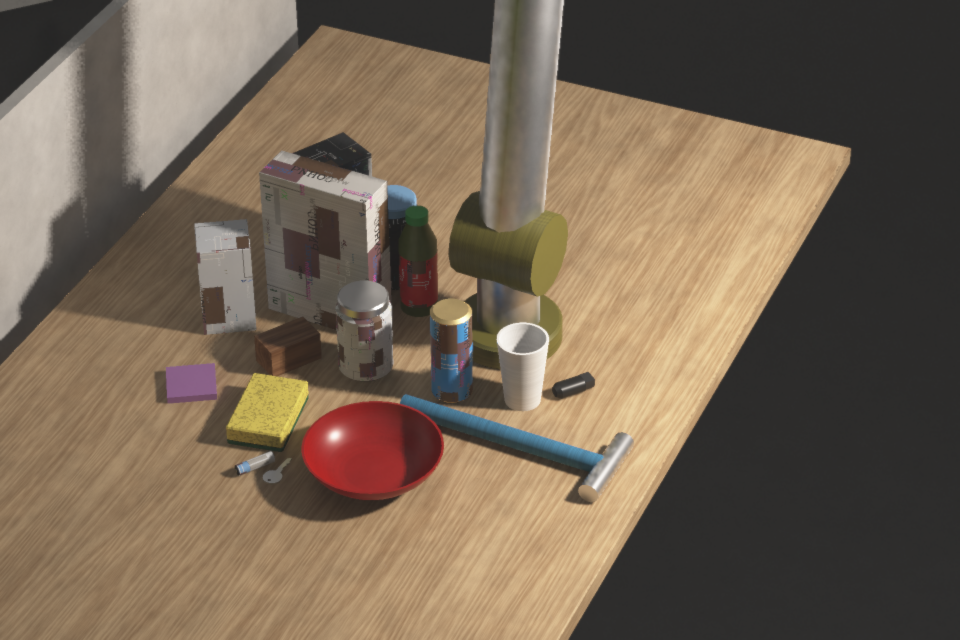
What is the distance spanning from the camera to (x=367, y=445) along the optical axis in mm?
3250

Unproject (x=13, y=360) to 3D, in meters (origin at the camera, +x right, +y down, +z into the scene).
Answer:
(-0.611, 0.053, 3.397)

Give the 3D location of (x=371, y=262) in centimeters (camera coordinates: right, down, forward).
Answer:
(-14.0, -7.4, 335.4)

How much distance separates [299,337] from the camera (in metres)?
3.365

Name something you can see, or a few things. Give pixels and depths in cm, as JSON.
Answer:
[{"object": "tile", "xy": [191, 383], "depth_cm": 334.2}, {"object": "bowl", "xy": [372, 449], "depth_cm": 324.4}]

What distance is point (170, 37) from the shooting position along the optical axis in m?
3.711

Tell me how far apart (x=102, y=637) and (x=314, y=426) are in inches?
15.80

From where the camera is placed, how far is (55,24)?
224.24 inches

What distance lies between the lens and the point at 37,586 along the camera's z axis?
3059 mm

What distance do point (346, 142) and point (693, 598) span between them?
1.171m

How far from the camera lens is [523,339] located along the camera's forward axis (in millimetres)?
3301

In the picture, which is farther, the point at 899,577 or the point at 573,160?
the point at 899,577

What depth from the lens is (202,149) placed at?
12.777 ft

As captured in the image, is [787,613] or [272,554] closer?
[272,554]

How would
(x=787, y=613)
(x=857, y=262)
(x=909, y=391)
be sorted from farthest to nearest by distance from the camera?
(x=857, y=262)
(x=909, y=391)
(x=787, y=613)

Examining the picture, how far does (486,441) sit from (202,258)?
0.446 m

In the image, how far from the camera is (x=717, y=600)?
424.9cm

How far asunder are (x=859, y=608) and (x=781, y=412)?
50.7 cm
